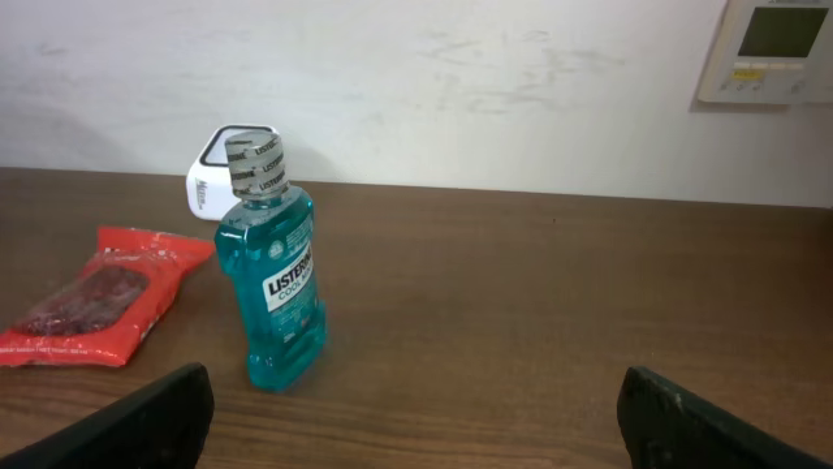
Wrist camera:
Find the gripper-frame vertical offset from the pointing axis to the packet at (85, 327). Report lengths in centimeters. down by 12.0
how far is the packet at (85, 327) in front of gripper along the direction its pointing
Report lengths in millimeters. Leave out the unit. 178
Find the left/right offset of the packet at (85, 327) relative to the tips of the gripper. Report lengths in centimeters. left by 24.3
